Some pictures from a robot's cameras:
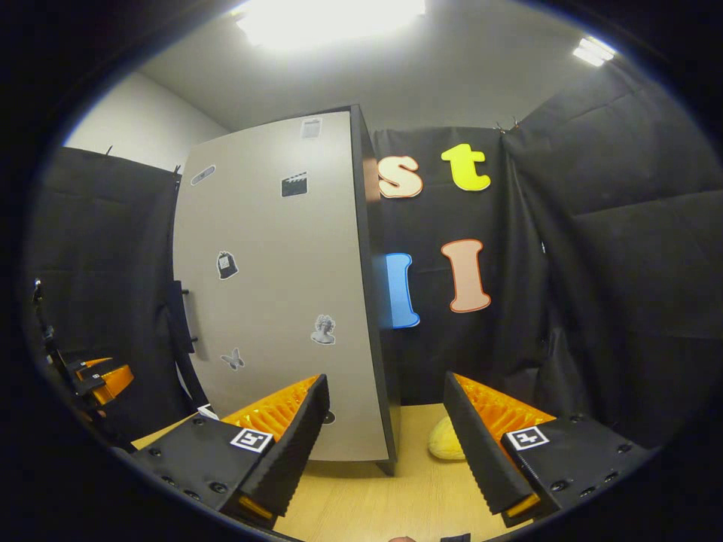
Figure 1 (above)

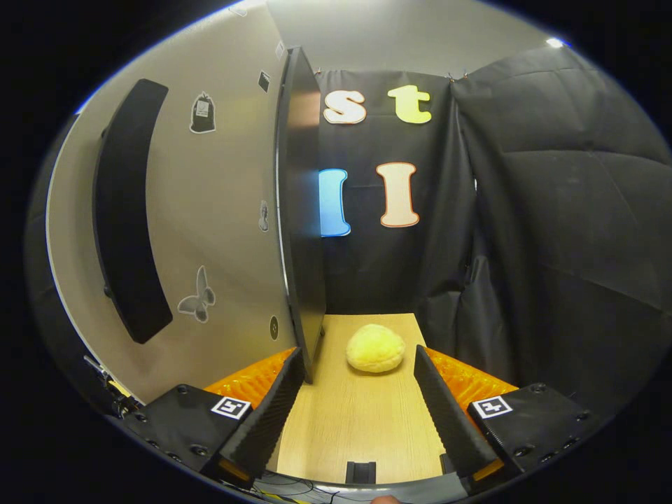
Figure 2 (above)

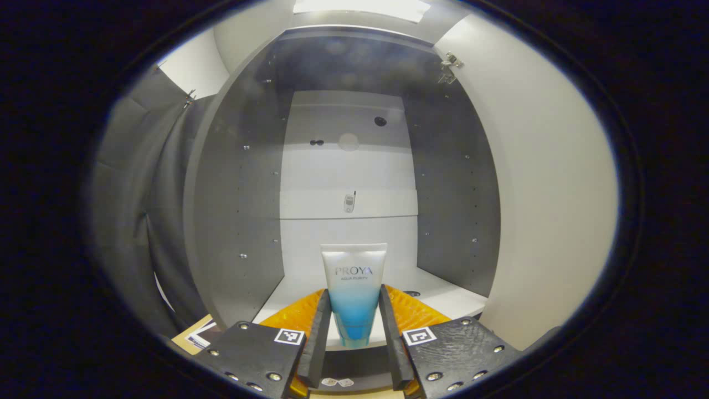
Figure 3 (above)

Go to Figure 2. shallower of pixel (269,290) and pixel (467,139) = pixel (269,290)
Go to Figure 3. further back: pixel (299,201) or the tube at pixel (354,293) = pixel (299,201)
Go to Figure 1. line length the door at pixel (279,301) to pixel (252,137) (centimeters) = 36
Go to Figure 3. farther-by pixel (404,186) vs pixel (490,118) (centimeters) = 30
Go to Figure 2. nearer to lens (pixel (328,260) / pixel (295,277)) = pixel (295,277)
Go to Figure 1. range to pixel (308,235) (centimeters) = 35
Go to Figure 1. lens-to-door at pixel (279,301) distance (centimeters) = 36
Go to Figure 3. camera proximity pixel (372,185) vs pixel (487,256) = pixel (487,256)
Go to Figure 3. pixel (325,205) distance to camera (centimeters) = 45
